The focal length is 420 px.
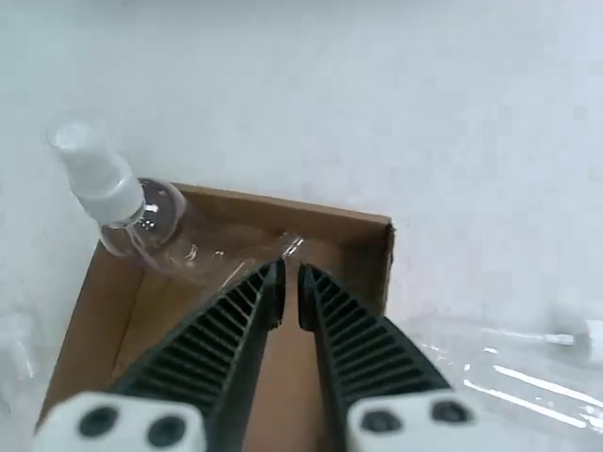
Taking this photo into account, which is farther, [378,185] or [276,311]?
[378,185]

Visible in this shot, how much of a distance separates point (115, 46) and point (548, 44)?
0.341 meters

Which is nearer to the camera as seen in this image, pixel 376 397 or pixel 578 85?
pixel 376 397

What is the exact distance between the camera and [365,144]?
0.298 meters

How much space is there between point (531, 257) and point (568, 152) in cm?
7.9

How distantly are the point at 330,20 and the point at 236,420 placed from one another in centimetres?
32.3

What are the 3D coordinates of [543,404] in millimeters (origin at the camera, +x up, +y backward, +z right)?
(-97, -233, 128)

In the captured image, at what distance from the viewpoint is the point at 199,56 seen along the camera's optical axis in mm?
342

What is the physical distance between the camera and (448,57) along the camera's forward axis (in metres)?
0.316

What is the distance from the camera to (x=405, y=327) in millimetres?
254

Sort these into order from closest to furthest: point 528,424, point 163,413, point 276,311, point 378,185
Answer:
point 163,413, point 276,311, point 528,424, point 378,185

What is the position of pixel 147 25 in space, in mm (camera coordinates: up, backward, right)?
(170, -361, -137)

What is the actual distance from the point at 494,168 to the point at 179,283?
0.220m

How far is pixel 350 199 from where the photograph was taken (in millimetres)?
285

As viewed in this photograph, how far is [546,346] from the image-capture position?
0.795 feet

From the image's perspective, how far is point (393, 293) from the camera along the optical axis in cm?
26.1

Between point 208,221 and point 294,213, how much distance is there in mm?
71

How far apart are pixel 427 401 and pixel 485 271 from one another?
200mm

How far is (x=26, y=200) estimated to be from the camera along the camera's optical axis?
0.314m

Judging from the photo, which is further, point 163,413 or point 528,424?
point 528,424

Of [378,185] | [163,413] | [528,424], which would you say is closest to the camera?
[163,413]

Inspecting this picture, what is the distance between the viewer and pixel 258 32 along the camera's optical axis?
343 mm

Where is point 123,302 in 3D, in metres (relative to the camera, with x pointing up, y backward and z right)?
(-0.047, -0.261, -0.114)
